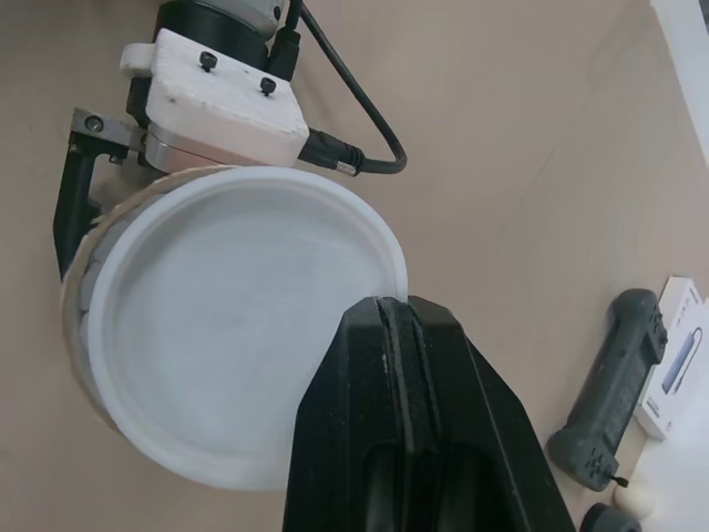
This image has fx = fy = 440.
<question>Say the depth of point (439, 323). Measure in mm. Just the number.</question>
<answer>76</answer>
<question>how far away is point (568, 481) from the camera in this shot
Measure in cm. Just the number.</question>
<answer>46.2</answer>
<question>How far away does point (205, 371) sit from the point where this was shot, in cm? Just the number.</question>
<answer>9.8</answer>
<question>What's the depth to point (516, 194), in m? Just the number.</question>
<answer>0.381</answer>
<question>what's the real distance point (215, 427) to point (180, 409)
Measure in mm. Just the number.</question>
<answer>9</answer>
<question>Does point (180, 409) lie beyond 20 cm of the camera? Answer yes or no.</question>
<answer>No</answer>
